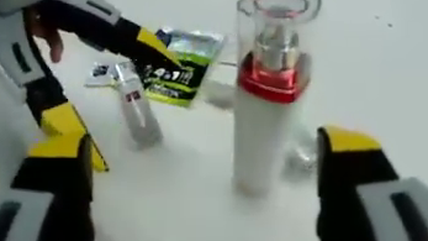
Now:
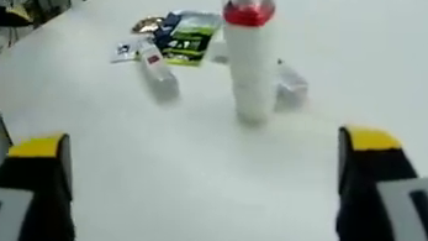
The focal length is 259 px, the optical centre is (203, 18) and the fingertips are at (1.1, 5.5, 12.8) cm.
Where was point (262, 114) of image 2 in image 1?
[265, 187]
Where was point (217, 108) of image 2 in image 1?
[209, 166]
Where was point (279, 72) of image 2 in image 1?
[296, 138]
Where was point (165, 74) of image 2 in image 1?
[148, 118]
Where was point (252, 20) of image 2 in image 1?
[280, 89]
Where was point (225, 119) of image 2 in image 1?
[217, 182]
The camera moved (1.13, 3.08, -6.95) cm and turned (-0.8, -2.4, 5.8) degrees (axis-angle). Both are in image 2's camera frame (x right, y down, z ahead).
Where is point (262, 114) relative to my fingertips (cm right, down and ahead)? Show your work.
Match in image 1: (265, 187)
Lens distortion: too large to triangulate
Estimated depth ~ 24.4 cm
Right of the camera ~ 5.9 cm
Down from the camera ~ 9.7 cm
Offset = (right, down, depth) - fingertips = (5.9, 9.7, 24.4) - (1.1, 5.5, 12.8) = (4.8, 4.2, 11.6) cm
Between the fingers? no
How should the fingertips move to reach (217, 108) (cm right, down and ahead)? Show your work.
Match in image 1: (209, 166)
Lens distortion: too large to triangulate
Estimated depth ~ 28.1 cm
Right of the camera ~ 1.6 cm
Down from the camera ~ 10.1 cm
Offset = (right, down, depth) - fingertips = (1.6, 10.1, 28.1) - (1.1, 5.5, 12.8) = (0.5, 4.6, 15.3) cm
Between the fingers? no
